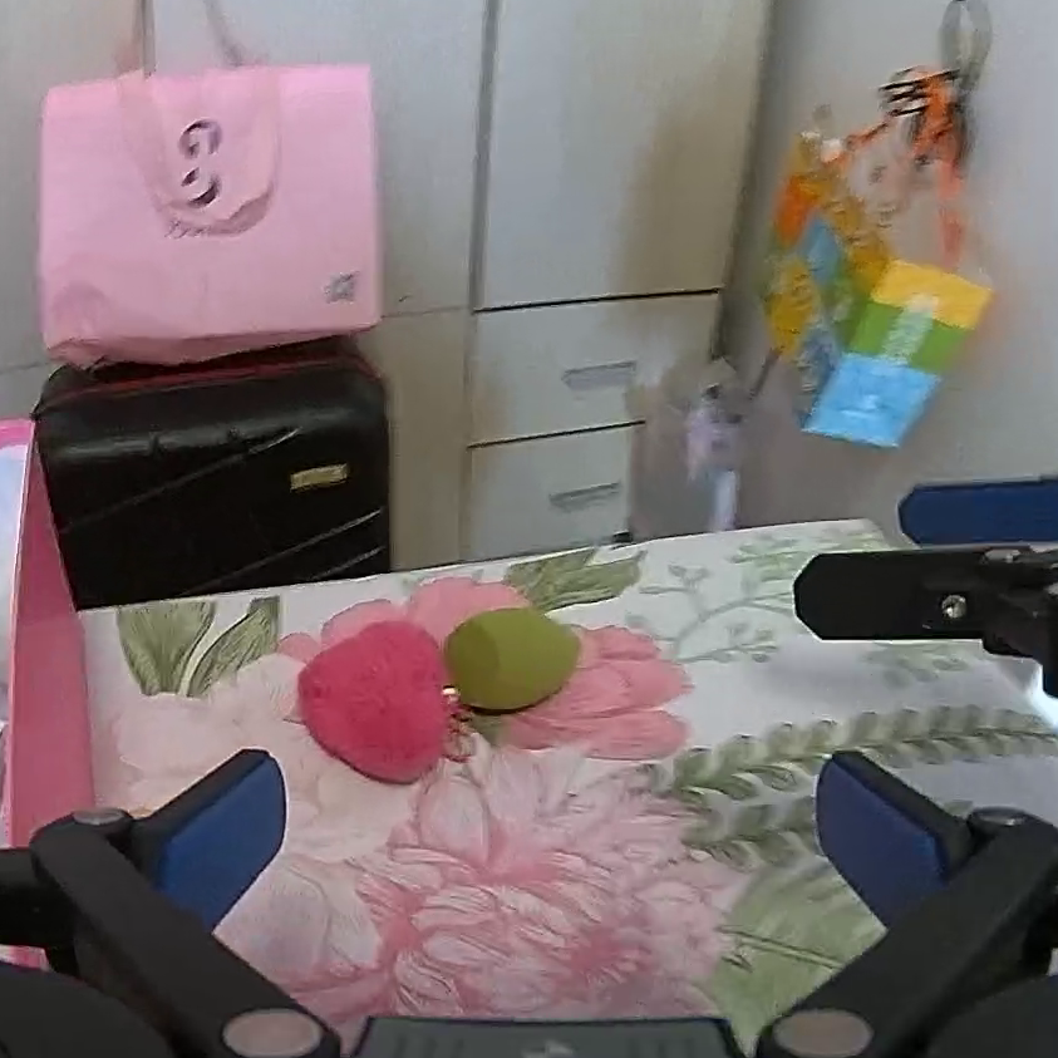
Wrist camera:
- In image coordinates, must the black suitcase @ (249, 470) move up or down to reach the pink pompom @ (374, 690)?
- Down
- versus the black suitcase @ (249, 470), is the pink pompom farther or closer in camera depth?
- Closer
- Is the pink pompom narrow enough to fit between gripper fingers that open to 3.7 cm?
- No
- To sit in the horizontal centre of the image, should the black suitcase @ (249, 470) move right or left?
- Right
